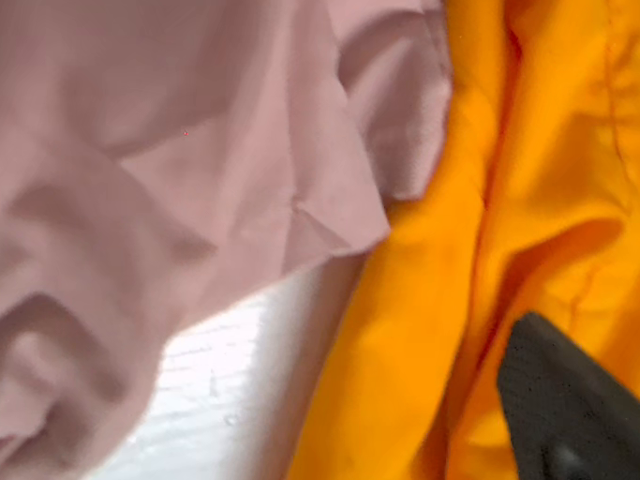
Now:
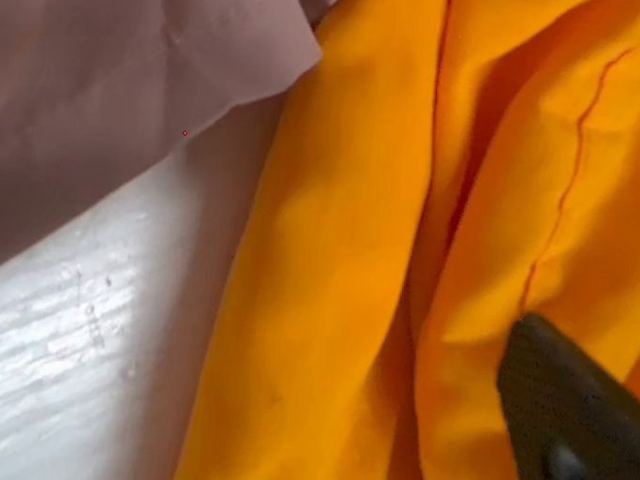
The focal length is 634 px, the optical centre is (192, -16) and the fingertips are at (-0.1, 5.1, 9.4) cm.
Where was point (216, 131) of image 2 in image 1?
[318, 271]
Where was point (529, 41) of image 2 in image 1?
[540, 244]
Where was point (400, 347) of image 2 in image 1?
[437, 442]
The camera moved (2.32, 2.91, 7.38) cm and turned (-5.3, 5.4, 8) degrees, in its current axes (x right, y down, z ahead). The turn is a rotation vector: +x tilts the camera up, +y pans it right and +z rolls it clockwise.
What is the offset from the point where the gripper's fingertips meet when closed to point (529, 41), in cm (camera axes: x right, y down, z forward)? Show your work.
Same point in image 1: (540, 244)
Lens distortion: small, but non-square pixels can throw off triangulation
Estimated depth ≈ 13.1 cm
Right of the camera = (x - centre x) * depth / focal length = (529 - 192) * 13.1 / 634 = 7.0 cm
Down from the camera = (y - centre y) * depth / focal length = (41 - (-16)) * 13.1 / 634 = 1.2 cm
From the fingertips = (right, down, depth) - fingertips = (7.0, 1.2, 13.1) - (-0.1, 5.1, 9.4) = (7.1, -3.9, 3.7) cm
Between the fingers? no
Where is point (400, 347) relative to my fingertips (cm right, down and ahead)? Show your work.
Same point in image 1: (437, 442)
Lens distortion: small, but non-square pixels can throw off triangulation
Estimated depth ≈ 13.8 cm
Right of the camera ≈ 4.5 cm
Down from the camera ≈ 7.4 cm
From the fingertips = (right, down, depth) - fingertips = (4.5, 7.4, 13.8) - (-0.1, 5.1, 9.4) = (4.6, 2.3, 4.4) cm
Between the fingers? no
